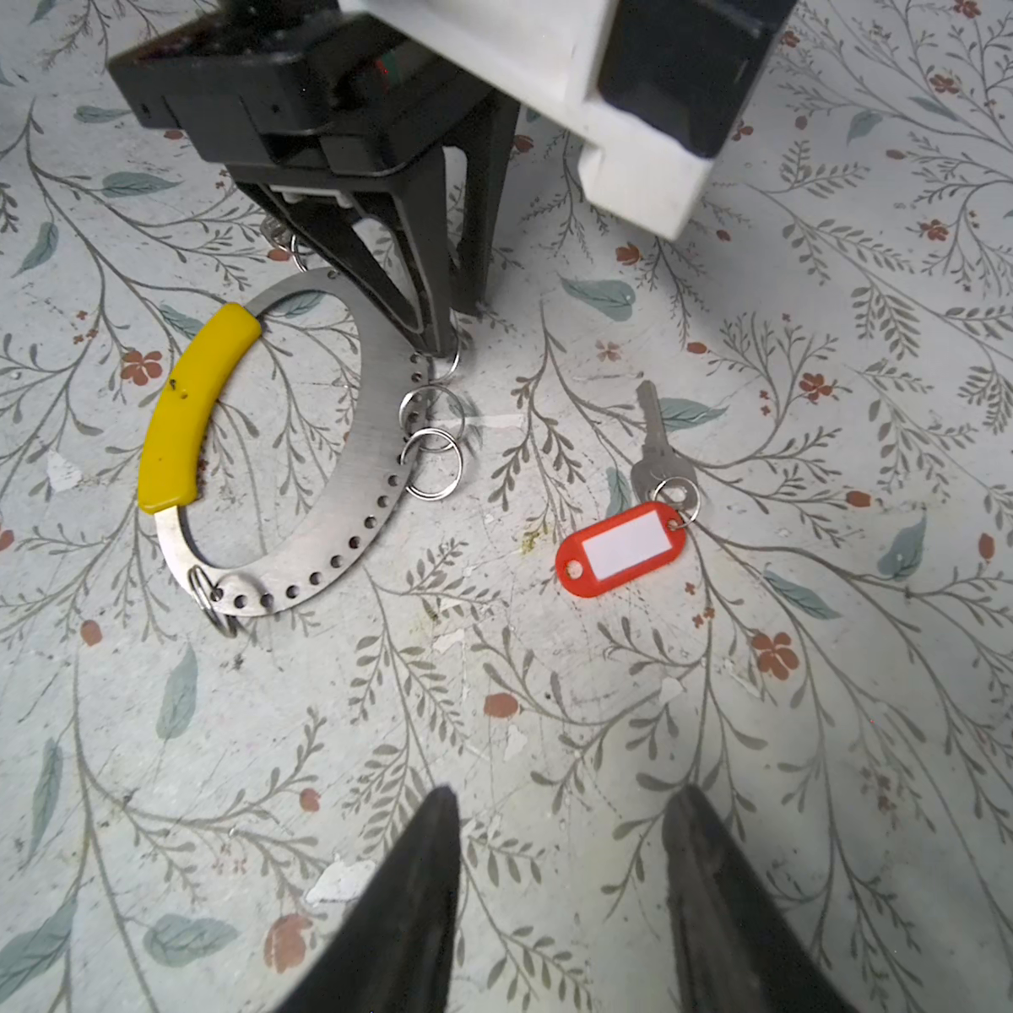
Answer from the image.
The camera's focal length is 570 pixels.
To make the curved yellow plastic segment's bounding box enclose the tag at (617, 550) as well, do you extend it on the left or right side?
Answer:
right
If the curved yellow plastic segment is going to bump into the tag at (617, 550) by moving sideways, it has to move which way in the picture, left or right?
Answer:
right
